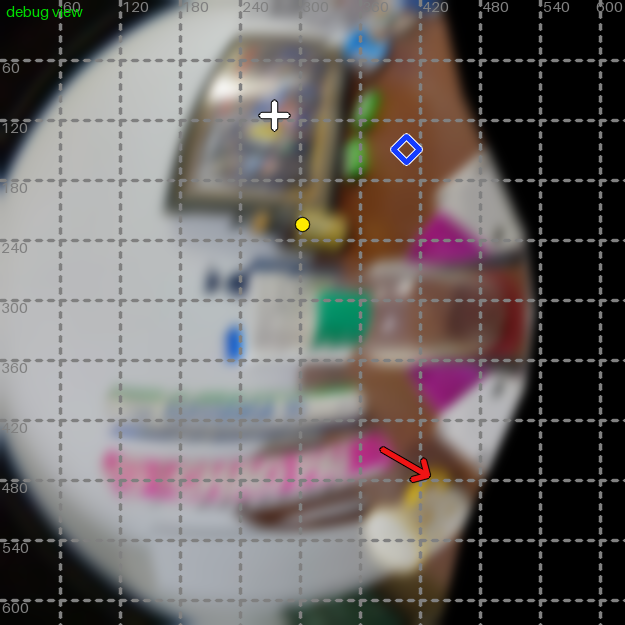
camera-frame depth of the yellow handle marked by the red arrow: 0.165 meters.
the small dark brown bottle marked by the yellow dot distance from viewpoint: 0.373 meters.
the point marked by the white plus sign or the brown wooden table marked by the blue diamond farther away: The point marked by the white plus sign.
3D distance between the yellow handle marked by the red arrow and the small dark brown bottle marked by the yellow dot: 0.376 meters.
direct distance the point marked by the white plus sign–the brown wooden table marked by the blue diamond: 0.302 meters.
